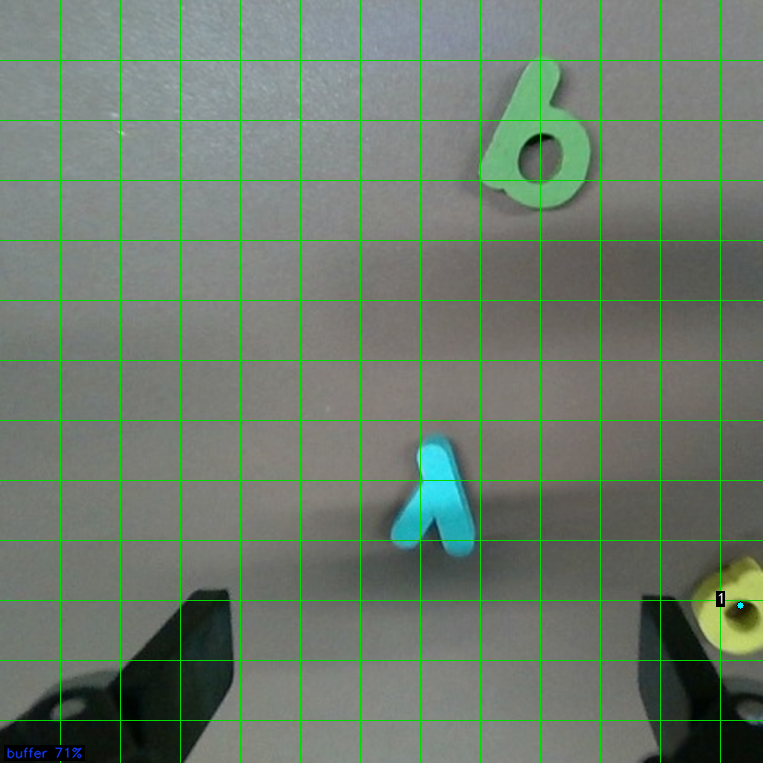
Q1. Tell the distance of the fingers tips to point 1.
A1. 9.9 cm

